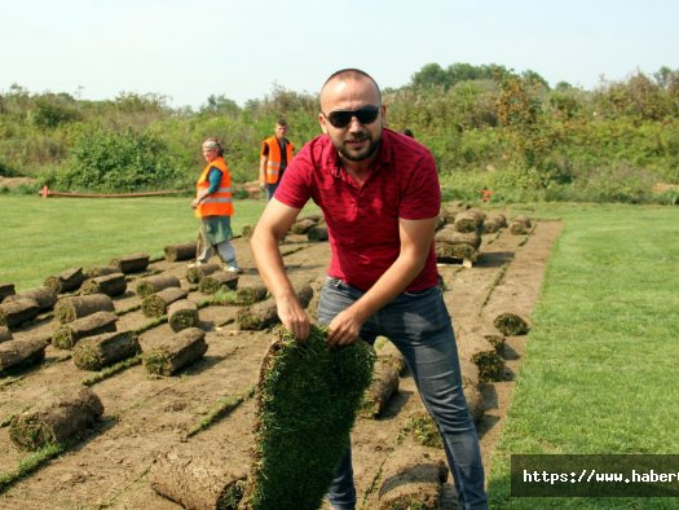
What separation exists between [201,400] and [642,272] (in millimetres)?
8716

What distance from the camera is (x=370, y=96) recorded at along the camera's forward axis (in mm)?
3862

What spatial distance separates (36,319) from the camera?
9.96m

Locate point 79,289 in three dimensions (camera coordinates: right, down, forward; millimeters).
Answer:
(-3744, 494, 11317)

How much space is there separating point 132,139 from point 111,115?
1294 cm

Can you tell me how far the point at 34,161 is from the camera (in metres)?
37.5

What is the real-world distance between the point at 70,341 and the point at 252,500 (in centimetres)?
519

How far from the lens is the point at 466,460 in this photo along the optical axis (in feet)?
14.0

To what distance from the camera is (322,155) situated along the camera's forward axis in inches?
161

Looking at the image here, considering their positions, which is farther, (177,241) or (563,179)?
(563,179)

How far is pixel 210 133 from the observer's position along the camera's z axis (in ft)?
125

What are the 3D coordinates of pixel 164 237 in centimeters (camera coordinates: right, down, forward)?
(-395, -40, 1784)

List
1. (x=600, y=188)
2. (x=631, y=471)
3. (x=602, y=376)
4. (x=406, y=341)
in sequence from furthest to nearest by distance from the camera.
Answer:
(x=600, y=188) > (x=602, y=376) > (x=631, y=471) > (x=406, y=341)

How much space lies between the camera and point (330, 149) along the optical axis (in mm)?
4086

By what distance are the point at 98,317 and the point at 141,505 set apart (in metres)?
4.23

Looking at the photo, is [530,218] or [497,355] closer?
[497,355]

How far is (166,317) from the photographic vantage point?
10025 millimetres

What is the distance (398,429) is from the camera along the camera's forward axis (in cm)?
626

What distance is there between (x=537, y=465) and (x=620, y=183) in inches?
936

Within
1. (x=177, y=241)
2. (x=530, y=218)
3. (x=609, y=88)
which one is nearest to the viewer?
(x=177, y=241)

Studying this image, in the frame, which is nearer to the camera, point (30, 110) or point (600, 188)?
point (600, 188)

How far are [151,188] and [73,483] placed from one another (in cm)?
2642

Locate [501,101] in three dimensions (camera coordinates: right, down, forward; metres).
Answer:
(5.94, -5.64, 29.34)
